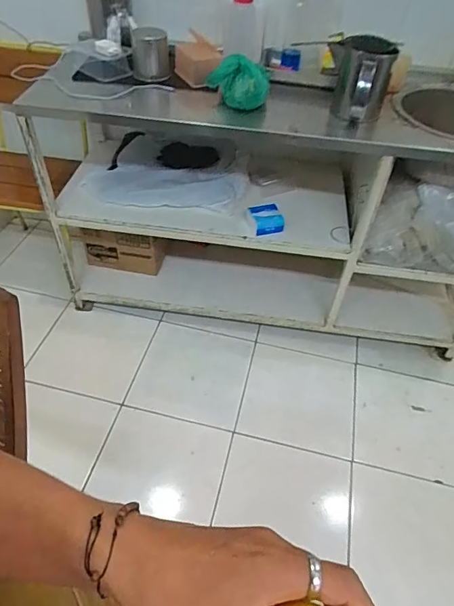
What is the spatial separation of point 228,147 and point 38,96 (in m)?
0.668

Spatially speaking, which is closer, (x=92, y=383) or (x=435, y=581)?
(x=435, y=581)

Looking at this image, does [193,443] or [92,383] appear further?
[92,383]

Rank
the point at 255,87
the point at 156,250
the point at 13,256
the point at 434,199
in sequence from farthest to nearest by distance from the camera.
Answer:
the point at 13,256
the point at 156,250
the point at 434,199
the point at 255,87

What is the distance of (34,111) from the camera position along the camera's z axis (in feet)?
3.994

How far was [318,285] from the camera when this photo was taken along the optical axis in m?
1.696

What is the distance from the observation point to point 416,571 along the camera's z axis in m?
1.260

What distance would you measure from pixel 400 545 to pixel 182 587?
134.2cm

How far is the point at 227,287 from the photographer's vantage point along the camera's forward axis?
176.9 cm

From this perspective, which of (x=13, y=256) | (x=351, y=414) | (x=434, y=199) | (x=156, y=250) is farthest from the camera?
(x=13, y=256)

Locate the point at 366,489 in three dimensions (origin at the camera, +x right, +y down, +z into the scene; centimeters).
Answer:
(45.4, 60.6, 141.2)

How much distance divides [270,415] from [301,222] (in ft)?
2.280

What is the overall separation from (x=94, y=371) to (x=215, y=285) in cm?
58.3

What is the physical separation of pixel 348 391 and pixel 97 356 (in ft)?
3.224

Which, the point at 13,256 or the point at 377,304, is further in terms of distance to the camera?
the point at 13,256

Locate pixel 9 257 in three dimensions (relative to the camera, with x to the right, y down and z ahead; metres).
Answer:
(-1.068, -0.225, 2.131)

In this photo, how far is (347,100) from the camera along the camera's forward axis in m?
1.219

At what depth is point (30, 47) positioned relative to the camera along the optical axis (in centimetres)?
157.1

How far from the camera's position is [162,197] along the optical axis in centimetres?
150.4

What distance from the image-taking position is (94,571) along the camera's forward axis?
0.777 feet

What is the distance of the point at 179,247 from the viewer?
178.3cm

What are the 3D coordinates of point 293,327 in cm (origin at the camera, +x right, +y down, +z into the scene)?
(26.6, 9.6, 172.8)

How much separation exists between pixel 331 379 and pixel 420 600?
28.36 inches
